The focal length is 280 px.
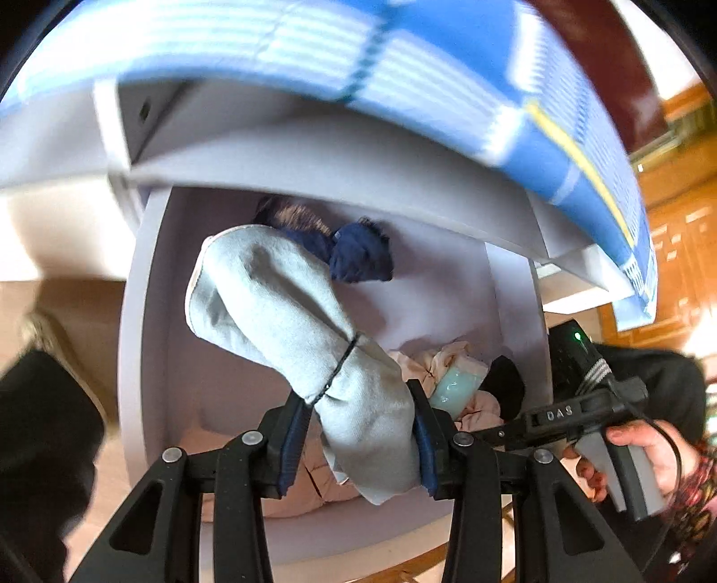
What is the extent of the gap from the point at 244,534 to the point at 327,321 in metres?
0.07

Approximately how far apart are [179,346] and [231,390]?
6.3 cm

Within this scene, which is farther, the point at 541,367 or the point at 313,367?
the point at 541,367

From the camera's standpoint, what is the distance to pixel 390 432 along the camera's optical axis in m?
0.09

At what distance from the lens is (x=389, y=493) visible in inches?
3.40

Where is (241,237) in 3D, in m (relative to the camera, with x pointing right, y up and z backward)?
(-0.042, 0.027, -0.093)

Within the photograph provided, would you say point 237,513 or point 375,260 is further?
point 375,260

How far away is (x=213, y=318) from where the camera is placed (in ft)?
0.32

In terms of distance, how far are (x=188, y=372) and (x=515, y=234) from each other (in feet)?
1.31

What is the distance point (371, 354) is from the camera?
99 mm

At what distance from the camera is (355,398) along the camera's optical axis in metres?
0.09

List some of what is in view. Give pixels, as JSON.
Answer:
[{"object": "drawer", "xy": [144, 314]}]

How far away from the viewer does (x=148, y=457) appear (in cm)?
12.3

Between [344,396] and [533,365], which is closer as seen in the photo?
[344,396]

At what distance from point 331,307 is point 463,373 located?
20.3 cm

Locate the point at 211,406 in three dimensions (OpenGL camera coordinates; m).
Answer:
(-0.128, -0.084, -0.209)

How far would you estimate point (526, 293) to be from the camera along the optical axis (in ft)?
1.17

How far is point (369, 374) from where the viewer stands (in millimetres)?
90
